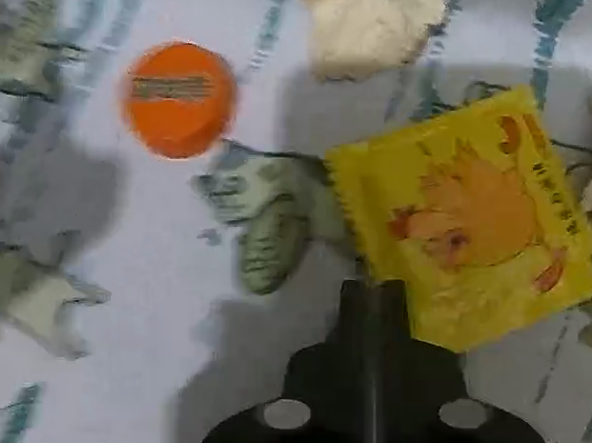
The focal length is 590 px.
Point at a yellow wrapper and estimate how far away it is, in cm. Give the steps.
Pixel: (463, 207)
Edge pixels: (426, 122), (514, 329)
Size in pixels = √((514 - 426)² + (329 - 122)²) = 225 px
Real size ≈ 4.8 cm
Distance = focal length · real size / size in pixels = 590 · 4.8 / 225 = 12.6 cm
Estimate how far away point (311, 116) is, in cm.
14.3
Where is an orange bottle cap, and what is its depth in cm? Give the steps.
Pixel: (177, 94)
Edge pixels: (139, 137), (219, 57)
Size in pixels = √((219 - 139)² + (137 - 57)²) = 113 px
Real size ≈ 2.7 cm
Distance = focal length · real size / size in pixels = 590 · 2.7 / 113 = 14.1 cm
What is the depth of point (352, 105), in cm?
14.3
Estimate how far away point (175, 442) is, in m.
0.119
